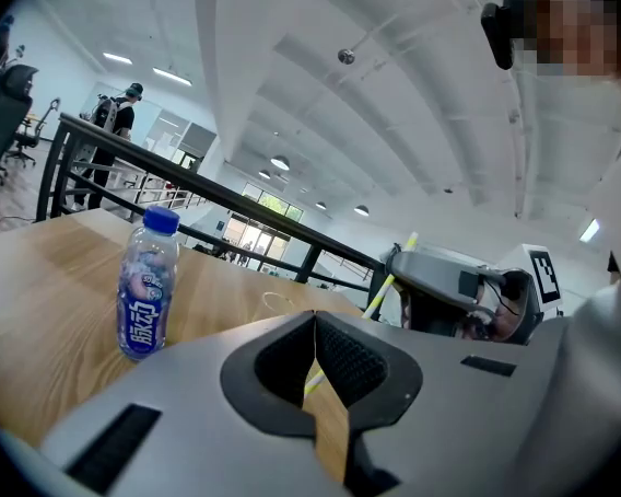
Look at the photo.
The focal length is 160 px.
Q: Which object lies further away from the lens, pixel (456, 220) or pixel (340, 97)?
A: Pixel (456, 220) is more distant.
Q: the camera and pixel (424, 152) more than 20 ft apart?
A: No.
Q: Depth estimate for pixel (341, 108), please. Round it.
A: I'd say 10 ft.
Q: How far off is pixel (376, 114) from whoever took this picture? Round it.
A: About 9 ft.
